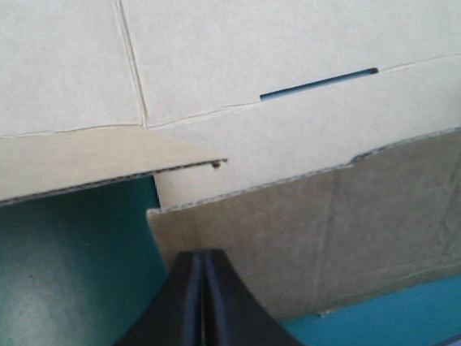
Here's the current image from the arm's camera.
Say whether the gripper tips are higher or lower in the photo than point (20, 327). Higher
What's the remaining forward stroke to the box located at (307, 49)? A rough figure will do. Roughly 4 inches
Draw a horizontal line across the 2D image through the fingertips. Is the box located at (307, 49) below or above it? Above
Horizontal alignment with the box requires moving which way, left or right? Right
